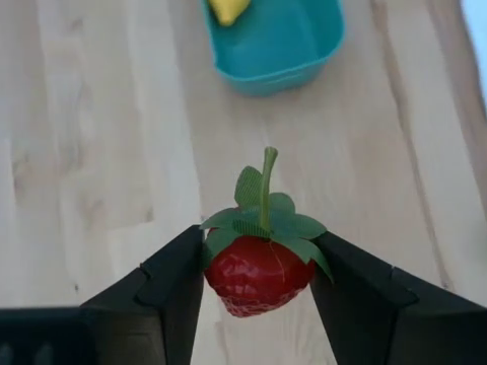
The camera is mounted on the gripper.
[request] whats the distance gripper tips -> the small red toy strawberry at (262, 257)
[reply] 2.8 centimetres.
